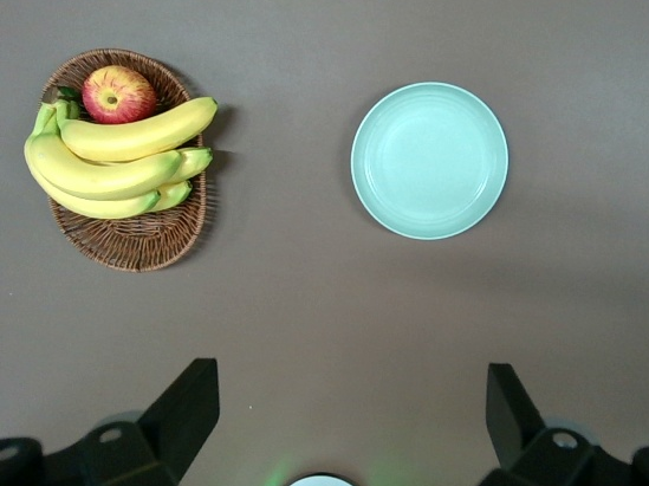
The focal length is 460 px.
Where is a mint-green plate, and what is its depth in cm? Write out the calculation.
Location: (429, 148)
Edges: (351, 161), (507, 161)
Span in the image = 507 - 351 = 156 px
True span ~ 20.1 cm
Distance from the camera = focal length * true span / span in the image = 460 * 20.1 / 156 = 59.3 cm
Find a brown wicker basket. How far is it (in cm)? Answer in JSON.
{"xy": [145, 243], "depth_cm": 61.7}
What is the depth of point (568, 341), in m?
0.662
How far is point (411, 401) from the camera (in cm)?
67.9
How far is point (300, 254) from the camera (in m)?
0.633
